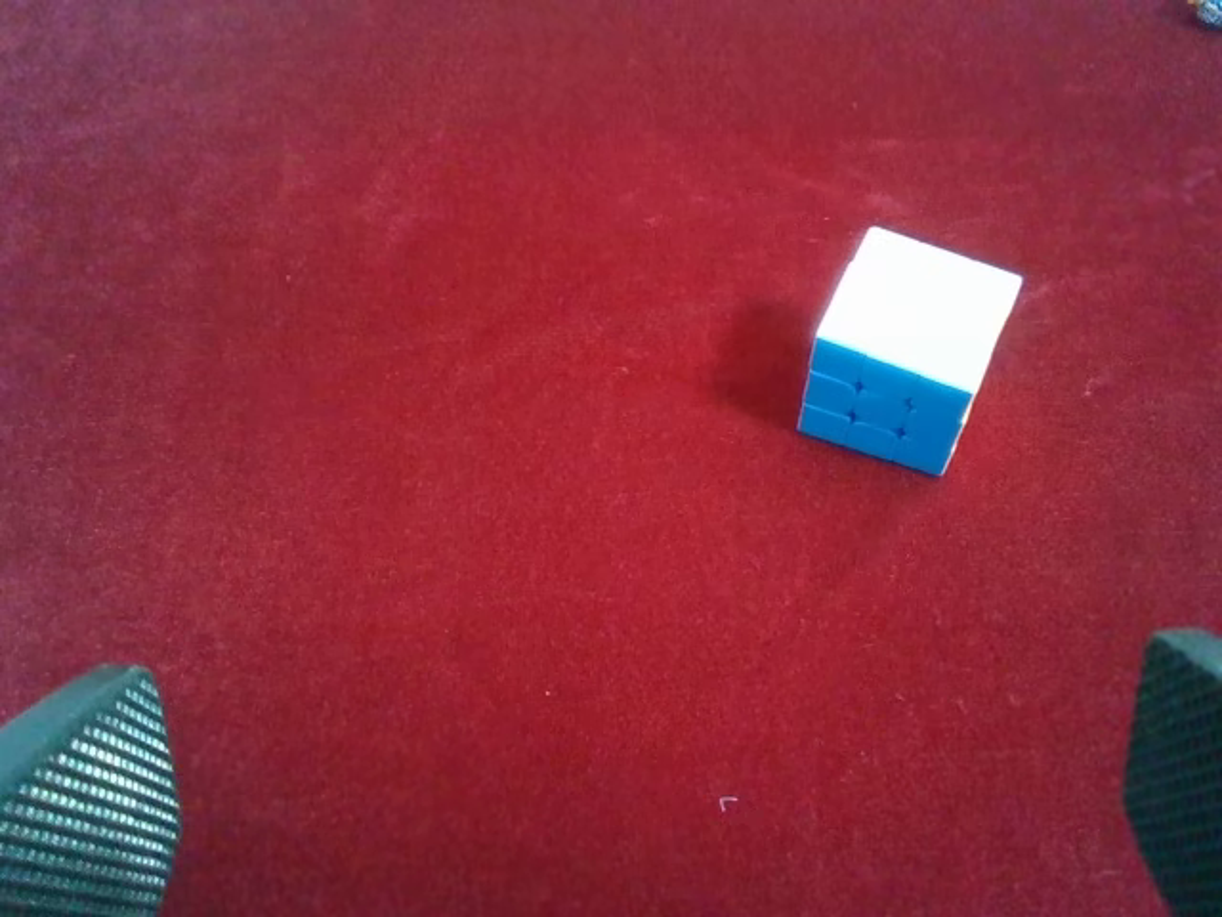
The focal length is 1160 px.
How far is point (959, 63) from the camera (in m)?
0.551
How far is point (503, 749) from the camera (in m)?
0.366
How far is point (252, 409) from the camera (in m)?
0.435
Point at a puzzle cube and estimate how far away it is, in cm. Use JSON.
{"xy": [909, 329], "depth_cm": 39.0}
